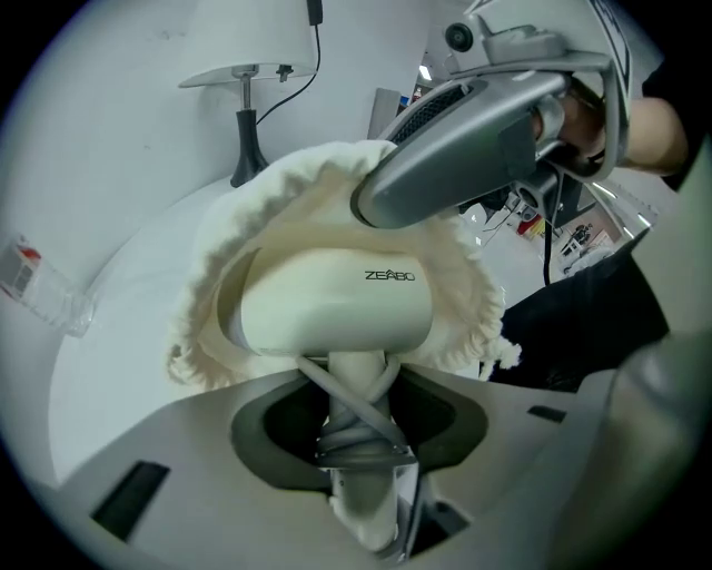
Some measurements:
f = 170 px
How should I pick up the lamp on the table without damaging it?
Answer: Hold it by its dark base or stem rather than by the shade, and mind the cord.
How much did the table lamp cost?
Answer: I can't tell what the lamp cost from a photo.
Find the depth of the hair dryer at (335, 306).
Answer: 0.078 meters.
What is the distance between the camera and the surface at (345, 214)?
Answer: 0.076 meters.
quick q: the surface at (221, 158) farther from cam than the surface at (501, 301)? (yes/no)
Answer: Yes.
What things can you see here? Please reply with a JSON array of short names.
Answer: ["hair dryer with a wrapped cord", "cream drawstring bag", "table lamp", "clear plastic bottle", "white table", "grey gripper", "person's arm"]
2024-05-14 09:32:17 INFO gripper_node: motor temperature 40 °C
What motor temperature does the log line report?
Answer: 40 °C
